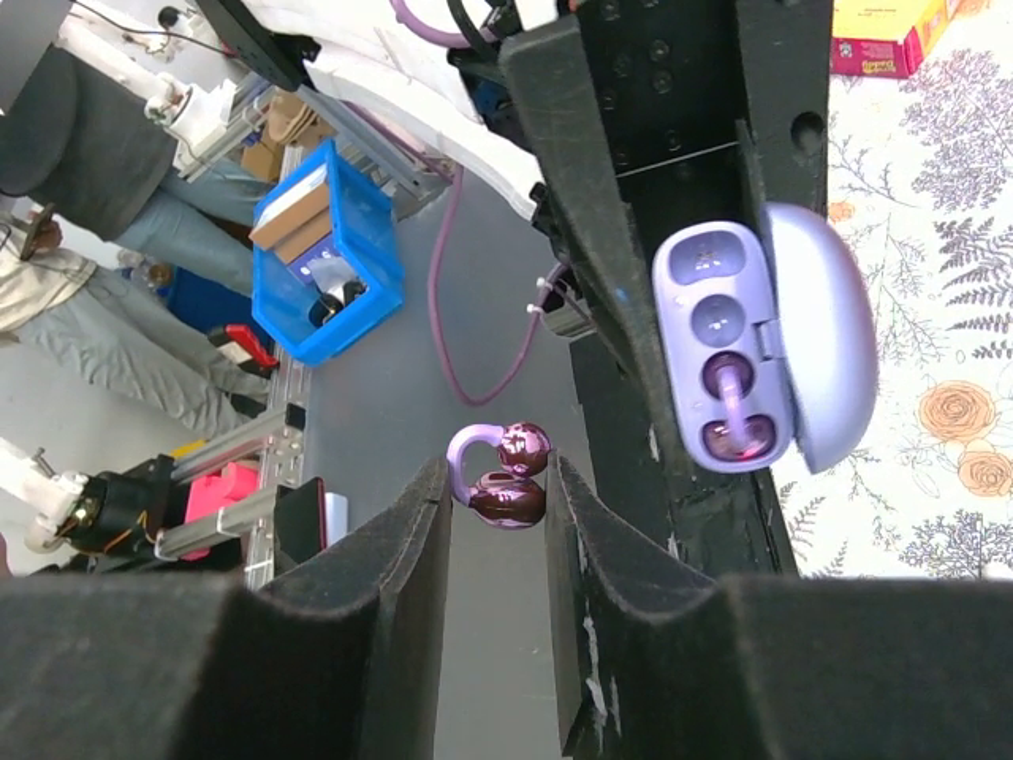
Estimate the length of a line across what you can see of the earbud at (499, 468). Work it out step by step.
Real size ≈ 2.3 cm
Edges: (499, 426), (499, 526)
Size in the image = 526 - 426 = 100 px
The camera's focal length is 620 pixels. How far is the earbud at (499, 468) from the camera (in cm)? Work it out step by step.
Distance = focal length · real size / size in the image = 620 · 2.3 / 100 = 14.3 cm
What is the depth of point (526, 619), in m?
0.496
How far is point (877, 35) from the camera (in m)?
0.457
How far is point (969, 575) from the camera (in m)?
0.348
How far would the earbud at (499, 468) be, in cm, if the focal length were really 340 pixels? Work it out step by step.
Distance = focal length · real size / size in the image = 340 · 2.3 / 100 = 7.8 cm
